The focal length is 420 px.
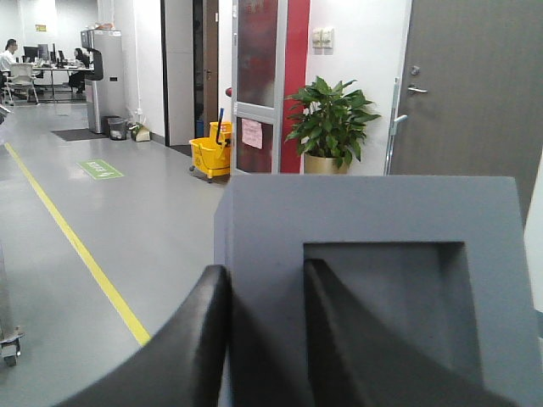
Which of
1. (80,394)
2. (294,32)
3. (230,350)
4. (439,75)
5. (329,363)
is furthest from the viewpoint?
(294,32)

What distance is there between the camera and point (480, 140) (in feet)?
7.186

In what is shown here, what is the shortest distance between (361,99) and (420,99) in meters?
0.358

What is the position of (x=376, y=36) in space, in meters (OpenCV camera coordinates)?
(0.691, -0.913, 2.571)

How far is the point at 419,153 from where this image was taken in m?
2.468

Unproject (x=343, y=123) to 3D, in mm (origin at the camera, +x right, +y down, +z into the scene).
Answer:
(502, -389, 2621)

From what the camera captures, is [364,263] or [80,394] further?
[364,263]

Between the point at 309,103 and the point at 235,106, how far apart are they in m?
0.961

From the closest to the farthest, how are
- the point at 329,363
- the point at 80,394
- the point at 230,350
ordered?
the point at 80,394 < the point at 329,363 < the point at 230,350

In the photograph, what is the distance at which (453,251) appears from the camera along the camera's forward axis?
131 millimetres

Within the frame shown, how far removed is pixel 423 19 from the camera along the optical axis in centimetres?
234.5

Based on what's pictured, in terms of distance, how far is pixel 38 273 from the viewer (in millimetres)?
2191

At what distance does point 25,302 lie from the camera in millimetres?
1936

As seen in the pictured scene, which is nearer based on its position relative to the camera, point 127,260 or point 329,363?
point 329,363

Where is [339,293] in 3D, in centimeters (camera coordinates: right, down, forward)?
(1.8, 2.5, 9.6)

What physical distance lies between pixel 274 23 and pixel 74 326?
233.5 centimetres

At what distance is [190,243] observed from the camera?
8.525ft

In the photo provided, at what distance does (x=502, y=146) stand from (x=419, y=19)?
84.1cm

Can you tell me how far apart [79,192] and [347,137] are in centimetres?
219.6

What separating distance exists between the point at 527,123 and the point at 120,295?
2.103 meters

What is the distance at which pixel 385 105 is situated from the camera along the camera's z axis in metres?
2.569

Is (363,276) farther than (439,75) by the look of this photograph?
No

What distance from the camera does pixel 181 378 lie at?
0.218 feet
